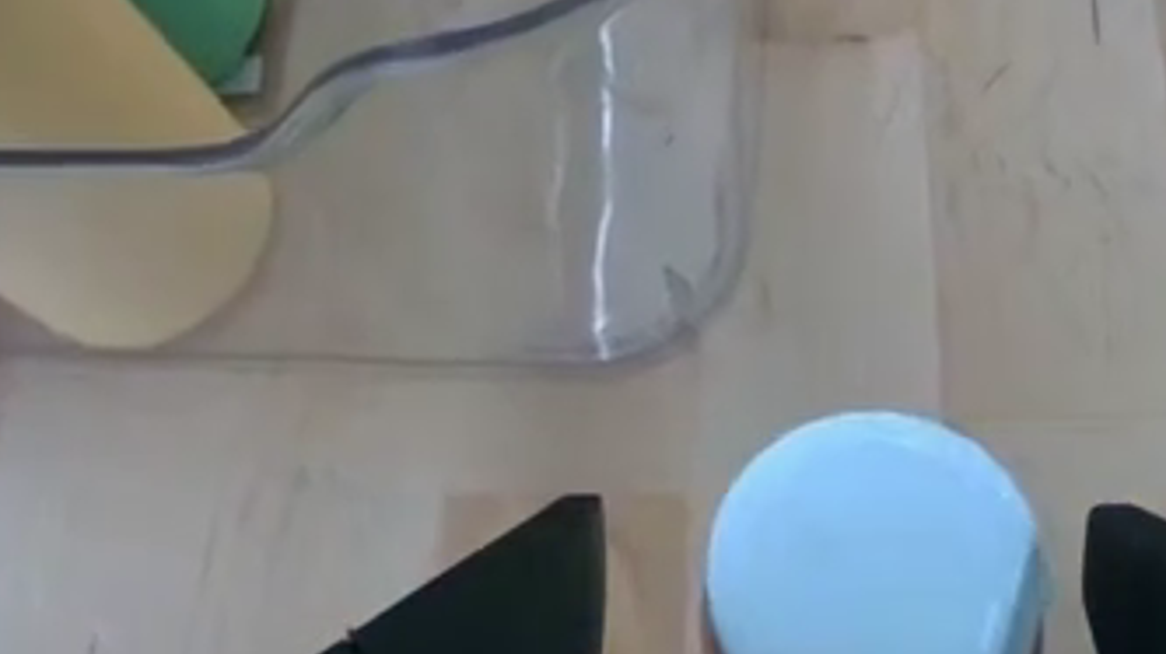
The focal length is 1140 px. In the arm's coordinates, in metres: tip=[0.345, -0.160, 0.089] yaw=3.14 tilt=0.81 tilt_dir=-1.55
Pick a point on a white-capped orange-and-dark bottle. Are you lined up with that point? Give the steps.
White-capped orange-and-dark bottle: at (866, 582)
Going straight down, the gripper lands at: (850, 547)
Error right in the image ≈ 0.000 m
Error up in the image ≈ -0.008 m
Image right, in the arm's axes = (cos(yaw), sin(yaw)) = (cos(3.14), sin(3.14)) = (-1.000, 0.002)
Image up, in the arm's axes = (-sin(yaw), cos(yaw)) = (-0.002, -1.000)
Move = error right × image right + error up × image up = 0.000 × (-1.000, 0.002) + (-0.008) × (-0.002, -1.000) = (0.000, 0.008) m
Goal = tip + move = (0.345, -0.160) + (0.000, 0.008) = (0.345, -0.152) m
Distance to move = √(0.000² + 0.008²) = 0.008 m
Lined up (within 0.02 m)? 0.008 < 0.02, so yes
